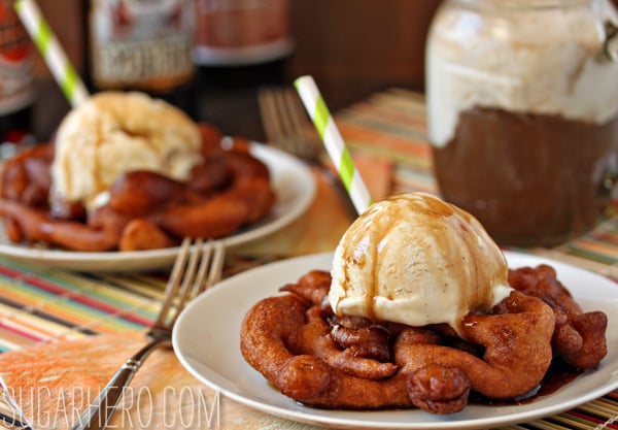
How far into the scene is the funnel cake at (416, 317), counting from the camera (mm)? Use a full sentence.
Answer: The camera sees the funnel cake at (416, 317) at a depth of 475 millimetres.
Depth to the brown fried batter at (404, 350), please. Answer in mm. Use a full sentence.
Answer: The brown fried batter at (404, 350) appears at a camera distance of 468 millimetres.
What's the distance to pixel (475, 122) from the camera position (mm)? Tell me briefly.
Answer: Looking through the camera, pixel (475, 122) is about 633 millimetres away.
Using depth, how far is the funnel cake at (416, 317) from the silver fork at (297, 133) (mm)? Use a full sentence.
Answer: The 3D distance between the funnel cake at (416, 317) and the silver fork at (297, 133) comes to 363 millimetres.
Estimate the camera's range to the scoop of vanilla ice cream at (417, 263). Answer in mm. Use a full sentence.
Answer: Relative to the camera, the scoop of vanilla ice cream at (417, 263) sits at a depth of 473 millimetres.
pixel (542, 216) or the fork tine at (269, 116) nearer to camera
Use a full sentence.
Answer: In the depth comparison of pixel (542, 216) and the fork tine at (269, 116), the closer one is pixel (542, 216).
